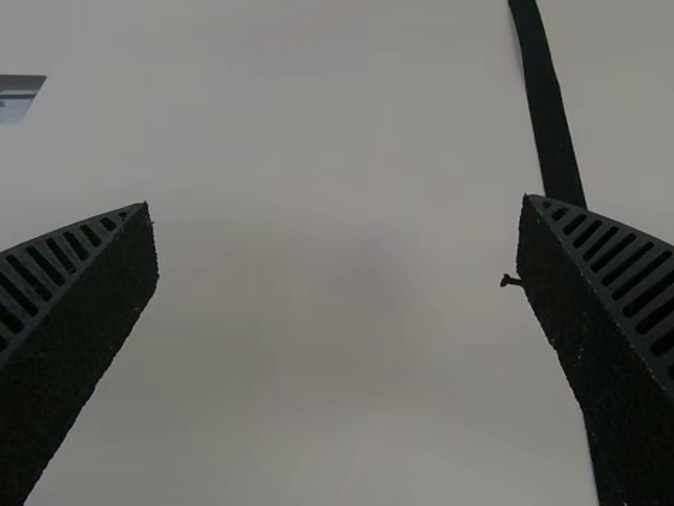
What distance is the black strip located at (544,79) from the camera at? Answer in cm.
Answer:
38.6cm
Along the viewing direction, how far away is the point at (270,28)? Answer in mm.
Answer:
428mm
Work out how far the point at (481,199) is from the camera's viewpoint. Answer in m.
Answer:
0.329m
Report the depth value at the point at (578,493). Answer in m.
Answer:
0.240m
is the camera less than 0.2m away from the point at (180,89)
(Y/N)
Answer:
N
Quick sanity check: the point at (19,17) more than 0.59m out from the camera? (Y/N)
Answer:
N
